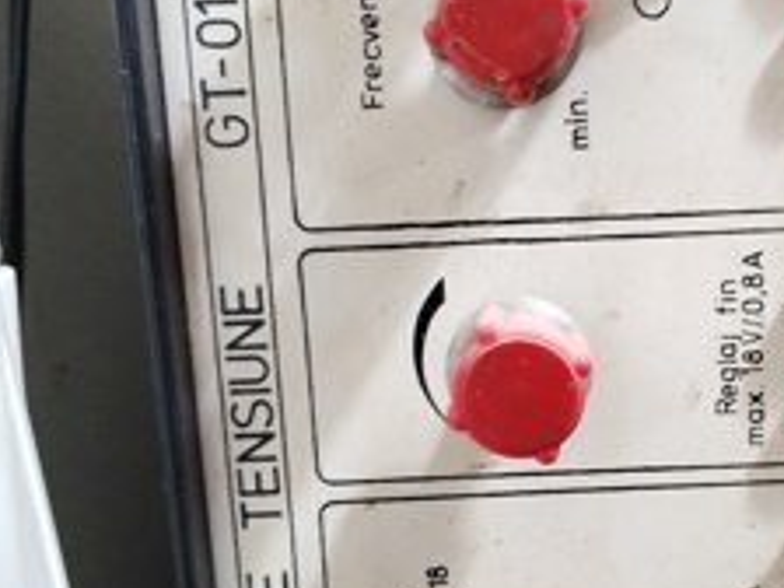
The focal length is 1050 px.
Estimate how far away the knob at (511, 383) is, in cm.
17.1
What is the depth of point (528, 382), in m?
0.16
